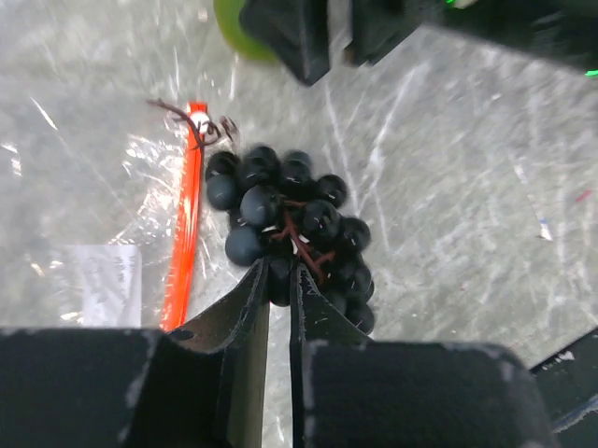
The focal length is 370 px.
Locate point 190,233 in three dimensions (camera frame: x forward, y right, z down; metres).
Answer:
(0.301, -0.089, 0.006)

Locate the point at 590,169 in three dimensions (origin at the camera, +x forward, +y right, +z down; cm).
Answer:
(34.1, 27.5, -5.4)

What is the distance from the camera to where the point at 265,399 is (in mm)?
334

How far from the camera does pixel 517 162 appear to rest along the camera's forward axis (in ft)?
1.087

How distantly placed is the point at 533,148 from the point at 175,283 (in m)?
0.341

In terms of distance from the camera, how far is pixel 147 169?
295 mm

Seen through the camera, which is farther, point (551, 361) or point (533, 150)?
point (551, 361)

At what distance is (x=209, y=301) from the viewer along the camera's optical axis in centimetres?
31.6

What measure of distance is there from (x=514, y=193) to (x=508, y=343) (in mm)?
148

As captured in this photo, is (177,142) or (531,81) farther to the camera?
(531,81)

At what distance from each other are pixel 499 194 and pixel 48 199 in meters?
0.387

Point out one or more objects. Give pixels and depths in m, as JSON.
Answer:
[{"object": "dark purple grapes", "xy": [290, 220], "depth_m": 0.159}, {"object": "white sticker", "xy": [103, 271], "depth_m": 0.301}, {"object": "zip-top bag", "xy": [94, 168], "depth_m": 0.290}]

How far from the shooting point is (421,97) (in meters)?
0.313

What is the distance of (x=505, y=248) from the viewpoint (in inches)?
13.45

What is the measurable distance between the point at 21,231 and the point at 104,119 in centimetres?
11.1

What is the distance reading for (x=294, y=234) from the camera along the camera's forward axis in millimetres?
156

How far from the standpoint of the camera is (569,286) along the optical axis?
35.5cm

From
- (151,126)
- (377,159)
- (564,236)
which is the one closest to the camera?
(151,126)
